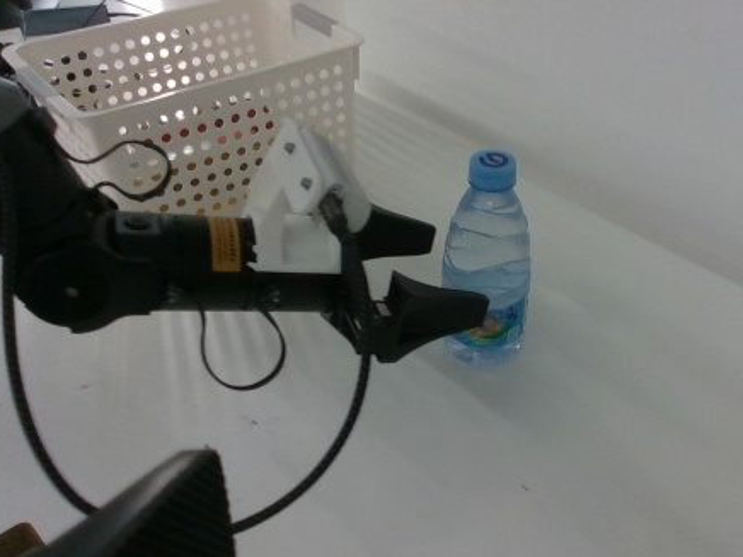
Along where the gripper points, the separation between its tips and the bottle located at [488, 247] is 40.0 cm.
